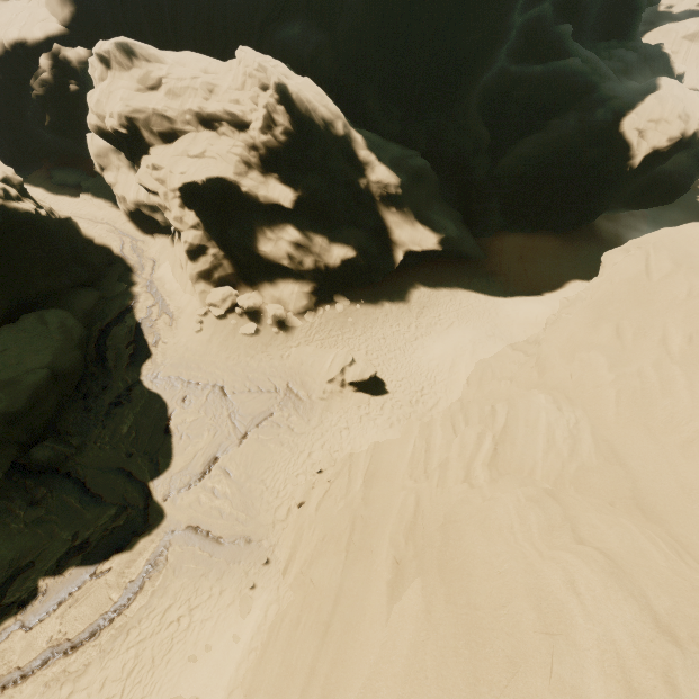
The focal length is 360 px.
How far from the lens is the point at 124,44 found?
20.1 m

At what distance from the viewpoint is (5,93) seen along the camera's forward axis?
28.0 m

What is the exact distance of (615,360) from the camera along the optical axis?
11856mm

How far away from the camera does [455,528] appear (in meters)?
7.96

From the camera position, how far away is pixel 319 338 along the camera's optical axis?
70.8ft

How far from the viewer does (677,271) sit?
12.5 m

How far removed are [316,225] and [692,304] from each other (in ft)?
61.2

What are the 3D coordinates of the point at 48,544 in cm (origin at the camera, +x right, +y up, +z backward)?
(-1040, -673, -1242)

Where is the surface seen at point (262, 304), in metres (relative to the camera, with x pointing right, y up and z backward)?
(-5.20, 2.70, -21.55)

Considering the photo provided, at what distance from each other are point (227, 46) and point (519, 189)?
2583cm

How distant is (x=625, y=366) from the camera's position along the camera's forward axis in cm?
1161

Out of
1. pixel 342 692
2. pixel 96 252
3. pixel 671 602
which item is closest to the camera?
pixel 671 602

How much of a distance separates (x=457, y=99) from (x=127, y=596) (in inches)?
1494

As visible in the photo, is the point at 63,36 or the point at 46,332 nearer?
the point at 46,332

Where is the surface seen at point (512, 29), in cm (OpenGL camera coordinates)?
(1249, 2448, -2760)

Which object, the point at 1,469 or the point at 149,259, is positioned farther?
the point at 149,259

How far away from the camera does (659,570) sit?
17.6 ft

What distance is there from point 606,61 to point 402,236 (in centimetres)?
3019

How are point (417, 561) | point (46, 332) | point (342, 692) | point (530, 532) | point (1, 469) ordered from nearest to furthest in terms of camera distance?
point (530, 532) < point (342, 692) < point (417, 561) < point (1, 469) < point (46, 332)

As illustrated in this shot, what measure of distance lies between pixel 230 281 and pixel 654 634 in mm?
21327

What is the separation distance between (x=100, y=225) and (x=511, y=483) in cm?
3266

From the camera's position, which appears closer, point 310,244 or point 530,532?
point 530,532

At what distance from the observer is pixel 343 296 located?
78.5 feet
